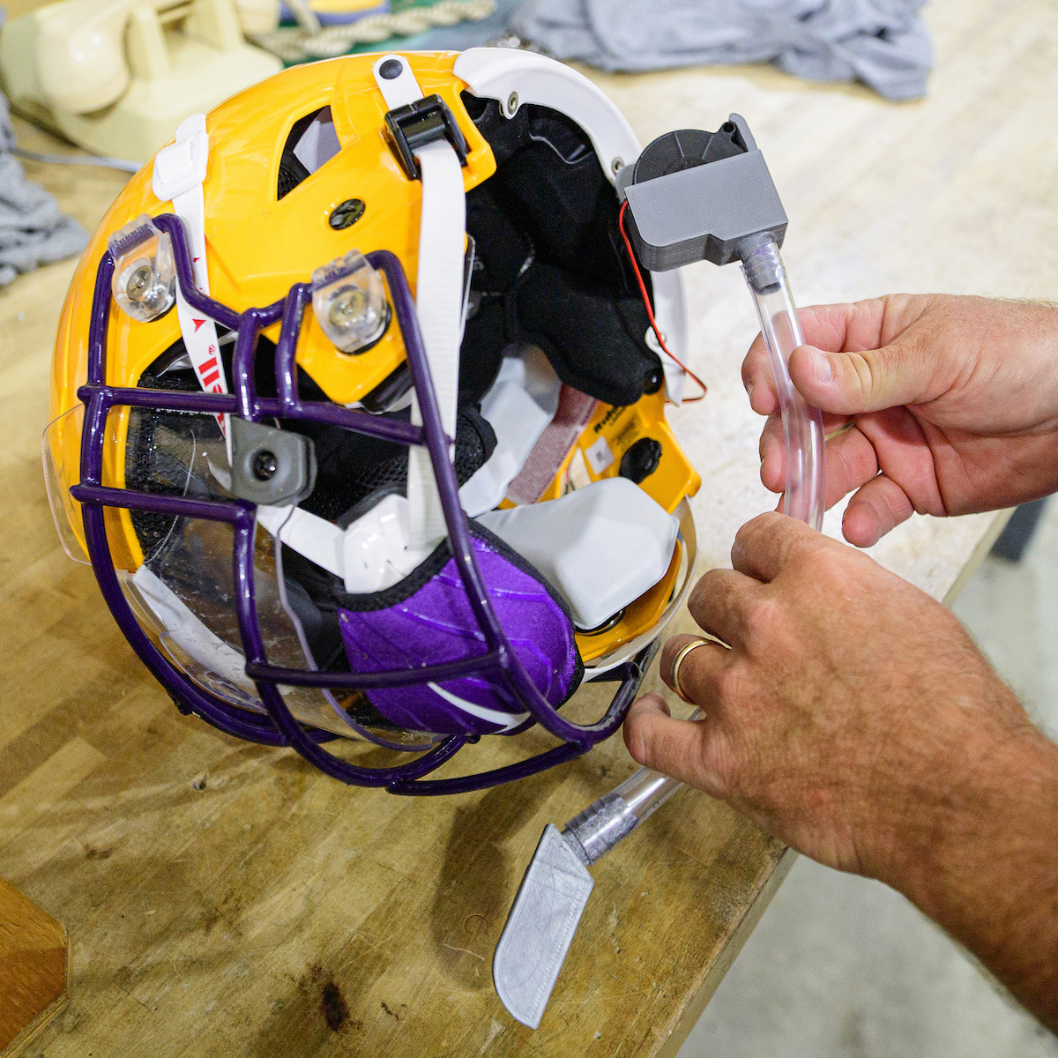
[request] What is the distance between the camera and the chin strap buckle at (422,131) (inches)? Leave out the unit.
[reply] 22.4
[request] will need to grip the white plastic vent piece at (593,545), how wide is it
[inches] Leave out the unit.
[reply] 2.7
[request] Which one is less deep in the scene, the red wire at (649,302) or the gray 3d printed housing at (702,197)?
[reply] gray 3d printed housing
